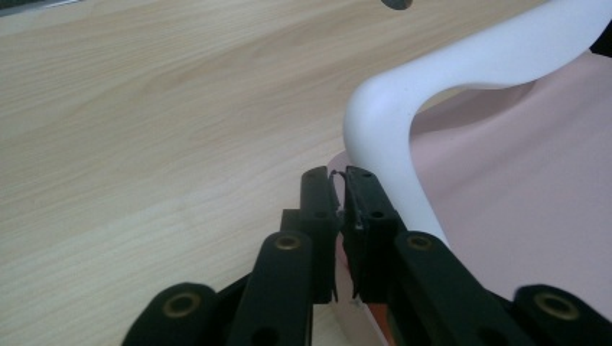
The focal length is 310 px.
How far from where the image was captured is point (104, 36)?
30.6 centimetres

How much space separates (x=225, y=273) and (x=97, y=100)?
0.20m

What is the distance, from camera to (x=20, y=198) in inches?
10.21

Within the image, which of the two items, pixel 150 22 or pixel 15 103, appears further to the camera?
pixel 150 22

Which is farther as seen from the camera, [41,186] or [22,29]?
[22,29]

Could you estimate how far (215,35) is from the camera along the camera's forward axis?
0.33 metres

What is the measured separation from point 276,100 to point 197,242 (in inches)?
6.34

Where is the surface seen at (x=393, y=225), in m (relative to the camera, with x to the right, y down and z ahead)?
(0.022, 0.013, 0.080)

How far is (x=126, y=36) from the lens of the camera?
31.0 cm

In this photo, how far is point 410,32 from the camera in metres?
0.39

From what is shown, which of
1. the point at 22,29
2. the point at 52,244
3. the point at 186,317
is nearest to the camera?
the point at 186,317

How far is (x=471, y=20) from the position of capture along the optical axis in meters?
0.41

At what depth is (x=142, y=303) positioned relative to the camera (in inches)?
10.22

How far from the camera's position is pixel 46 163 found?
0.27 m

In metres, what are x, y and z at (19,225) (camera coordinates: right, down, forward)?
(-0.235, 0.043, 0.254)

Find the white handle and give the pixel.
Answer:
(390, 121)

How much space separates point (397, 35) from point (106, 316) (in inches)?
16.36

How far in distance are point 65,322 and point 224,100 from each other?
0.758 ft
